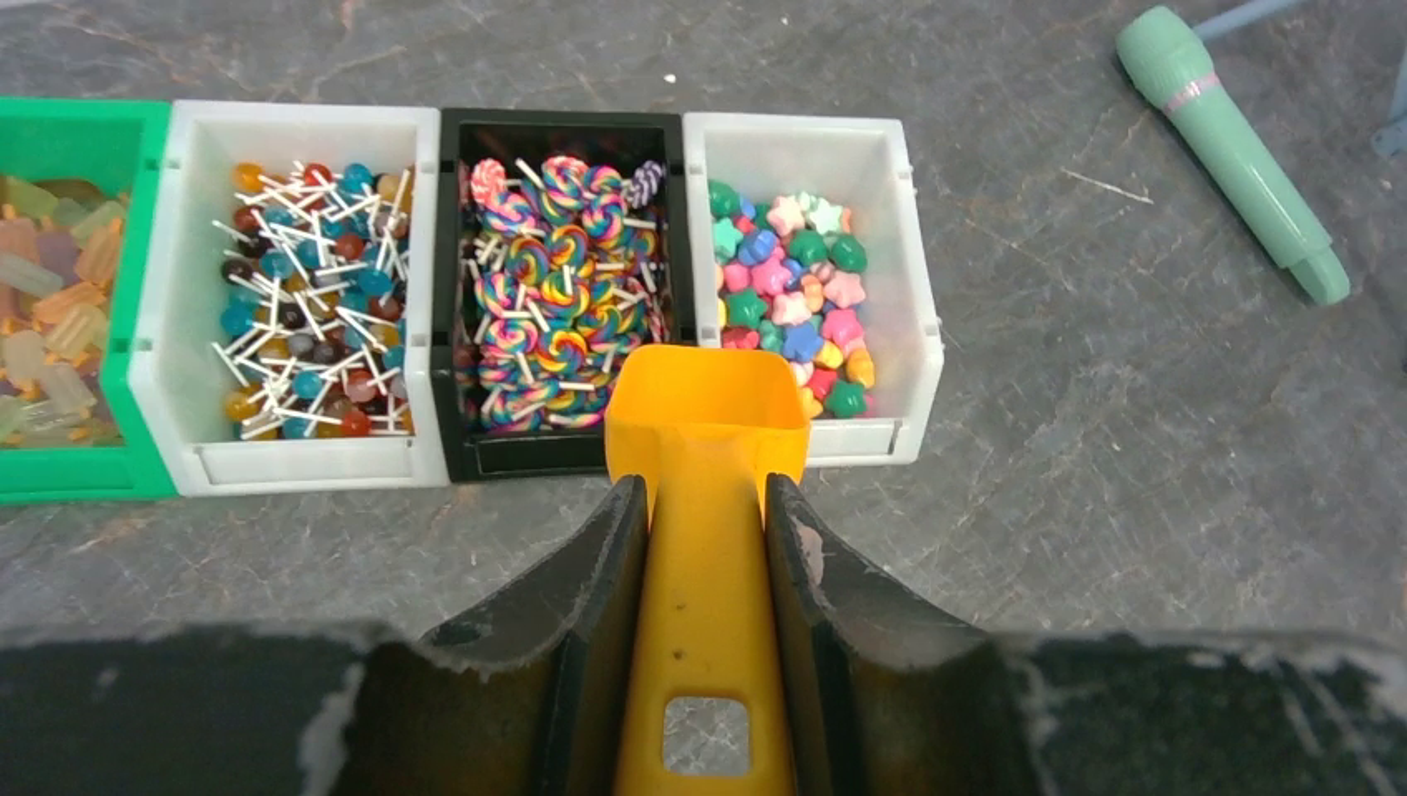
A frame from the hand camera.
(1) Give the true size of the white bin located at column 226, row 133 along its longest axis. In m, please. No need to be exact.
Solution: 0.19m.
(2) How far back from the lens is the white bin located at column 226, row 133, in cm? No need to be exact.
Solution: 34cm.
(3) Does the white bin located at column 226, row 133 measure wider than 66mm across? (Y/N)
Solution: Y.
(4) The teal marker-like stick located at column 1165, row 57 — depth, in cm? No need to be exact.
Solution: 49cm.
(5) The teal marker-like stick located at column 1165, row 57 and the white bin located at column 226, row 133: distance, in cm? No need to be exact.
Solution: 57cm.
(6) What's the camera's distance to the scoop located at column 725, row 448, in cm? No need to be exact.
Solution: 16cm.
